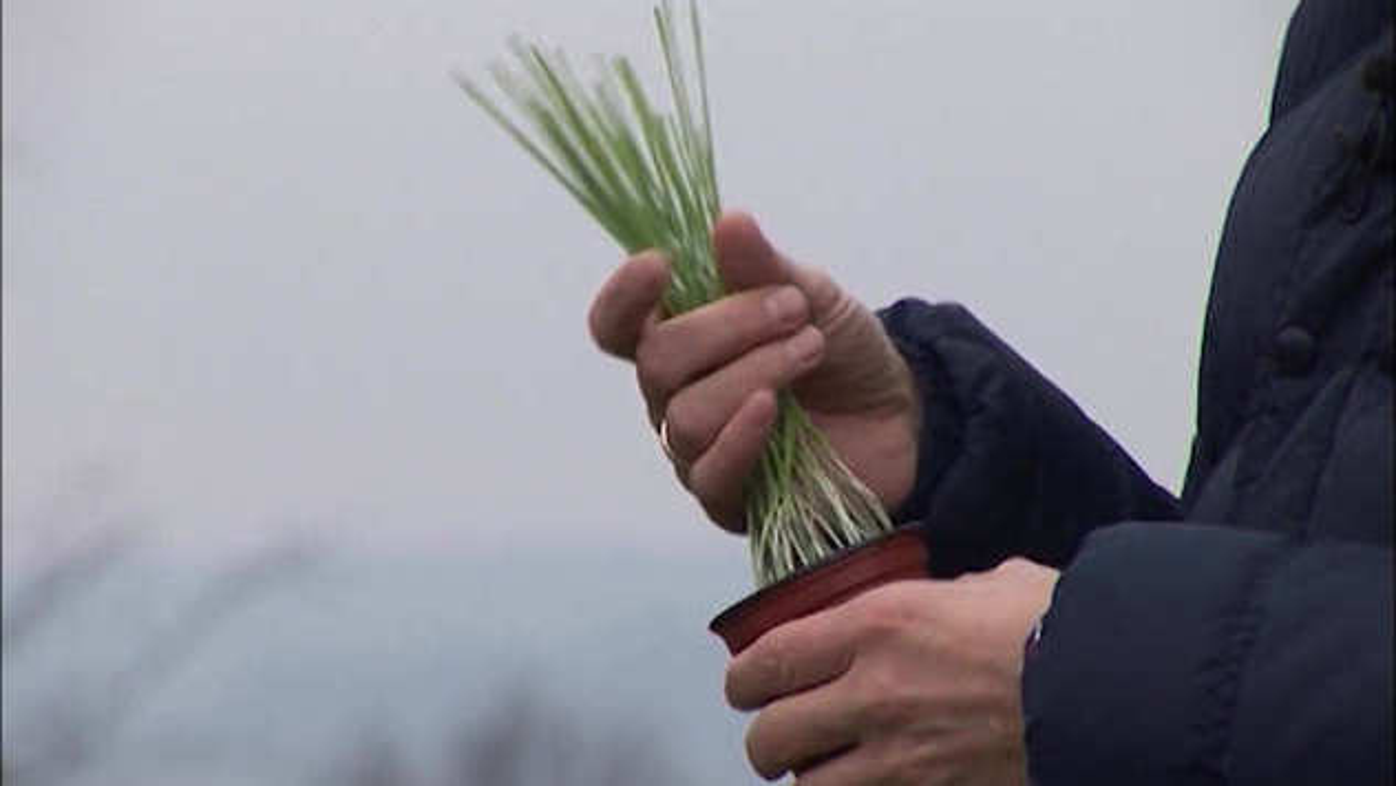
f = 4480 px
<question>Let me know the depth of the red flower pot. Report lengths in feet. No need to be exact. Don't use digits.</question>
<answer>Five feet.</answer>
